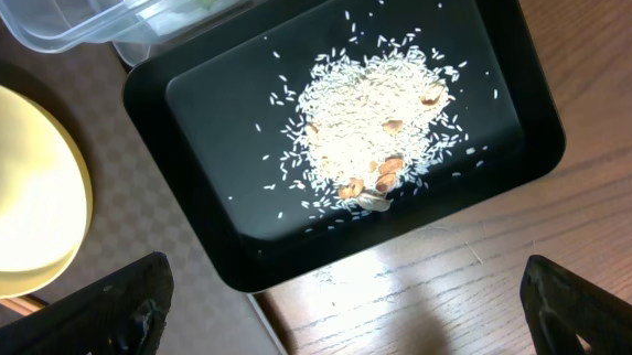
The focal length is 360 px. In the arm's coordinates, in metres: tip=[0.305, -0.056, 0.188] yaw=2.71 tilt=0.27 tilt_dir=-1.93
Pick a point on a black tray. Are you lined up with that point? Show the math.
Black tray: at (199, 89)
Where the gripper would land: (348, 161)
Error right in the picture ≈ -0.118 m
Error up in the picture ≈ 0.056 m
Picture right, in the arm's axes = (cos(yaw), sin(yaw)) = (cos(2.71), sin(2.71)) = (-0.908, 0.418)
Picture up, in the arm's axes = (-sin(yaw), cos(yaw)) = (-0.418, -0.908)
Move = error right · picture right + error up · picture up = -0.118 · (-0.908, 0.418) + 0.056 · (-0.418, -0.908) = (0.084, -0.100) m
Target = tip + move = (0.305, -0.056) + (0.084, -0.100) = (0.389, -0.156) m
Distance to move = √(0.084² + (-0.100)²) = 0.131 m
Lined up (within 0.02 m)? 0.131 ≥ 0.02, so no
